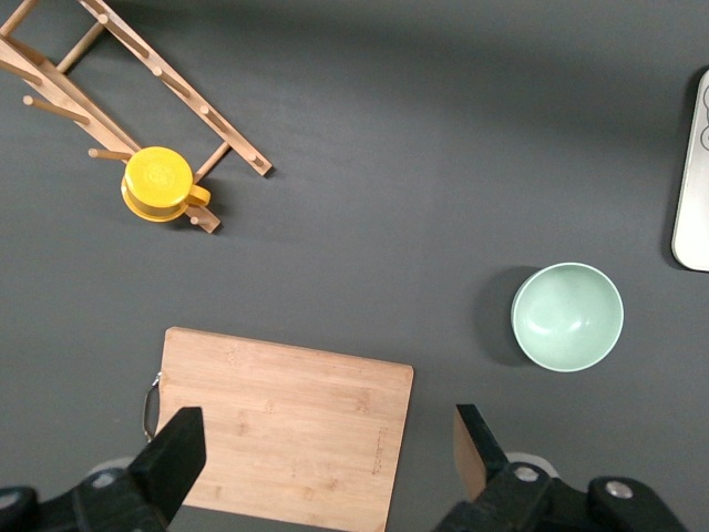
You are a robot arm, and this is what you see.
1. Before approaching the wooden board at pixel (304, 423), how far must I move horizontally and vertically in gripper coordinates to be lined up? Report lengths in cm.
6.3 cm left and 17.9 cm down.
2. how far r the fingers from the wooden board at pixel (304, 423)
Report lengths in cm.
43.9 cm.
